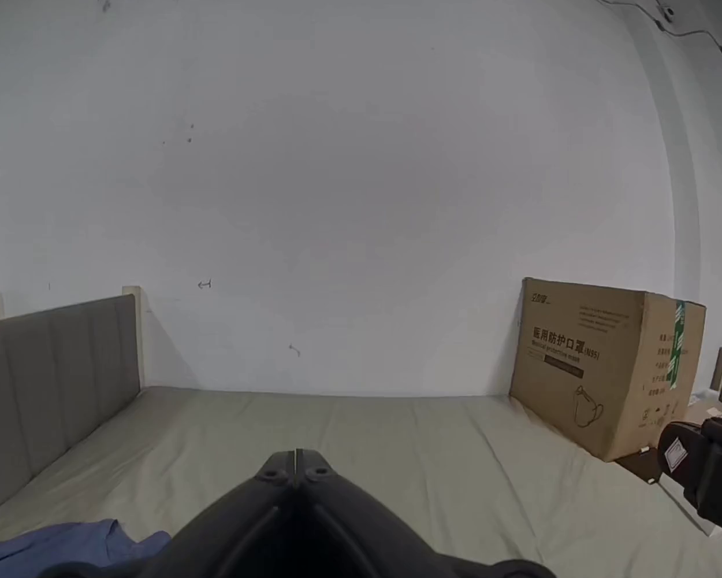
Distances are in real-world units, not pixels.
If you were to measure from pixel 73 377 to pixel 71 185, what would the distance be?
0.863 m

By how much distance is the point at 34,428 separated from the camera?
1.324 feet

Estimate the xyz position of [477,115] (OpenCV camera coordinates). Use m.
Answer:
(0.503, -0.702, 1.202)

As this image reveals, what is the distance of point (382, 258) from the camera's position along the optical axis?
3.839ft

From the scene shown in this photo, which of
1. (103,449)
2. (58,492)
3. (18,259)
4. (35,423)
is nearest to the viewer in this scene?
(58,492)

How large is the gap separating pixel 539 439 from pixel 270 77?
5.070 ft

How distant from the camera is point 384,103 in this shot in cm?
113.4

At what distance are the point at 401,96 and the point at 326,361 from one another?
1.043m

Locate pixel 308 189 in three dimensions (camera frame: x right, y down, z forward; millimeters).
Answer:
(-174, -349, 1107)

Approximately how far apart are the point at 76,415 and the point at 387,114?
139.3 cm

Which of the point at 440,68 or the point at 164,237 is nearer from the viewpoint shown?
the point at 164,237

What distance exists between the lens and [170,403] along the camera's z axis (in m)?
0.896

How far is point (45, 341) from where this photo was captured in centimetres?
48.0

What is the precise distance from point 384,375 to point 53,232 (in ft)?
4.808

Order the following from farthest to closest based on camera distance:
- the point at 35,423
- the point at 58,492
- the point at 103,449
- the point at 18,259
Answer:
1. the point at 18,259
2. the point at 103,449
3. the point at 35,423
4. the point at 58,492

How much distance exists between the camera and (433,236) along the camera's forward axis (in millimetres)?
1199

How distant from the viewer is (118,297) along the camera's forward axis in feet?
2.773

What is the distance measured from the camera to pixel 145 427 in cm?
71.5

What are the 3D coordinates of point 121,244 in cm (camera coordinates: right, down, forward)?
(-87.0, -18.6, 98.8)

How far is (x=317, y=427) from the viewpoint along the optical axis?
887 millimetres

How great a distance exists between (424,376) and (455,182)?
0.742 m

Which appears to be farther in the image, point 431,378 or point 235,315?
point 431,378

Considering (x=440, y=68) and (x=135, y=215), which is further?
(x=440, y=68)
